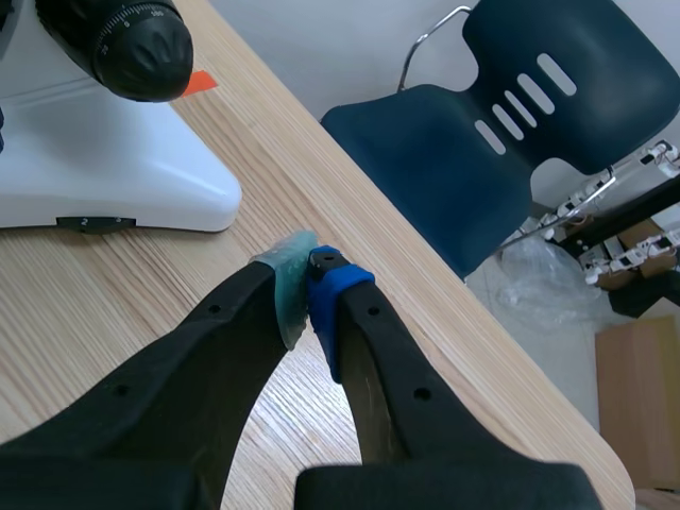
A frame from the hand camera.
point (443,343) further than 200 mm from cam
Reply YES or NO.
YES.

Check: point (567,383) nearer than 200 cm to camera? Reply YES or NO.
YES.

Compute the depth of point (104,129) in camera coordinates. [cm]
Looks like 24.0 cm.

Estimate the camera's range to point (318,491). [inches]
1.7 in.

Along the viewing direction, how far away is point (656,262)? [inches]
Somewhere near 58.8 in.

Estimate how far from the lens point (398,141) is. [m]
I'd estimate 0.918 m.

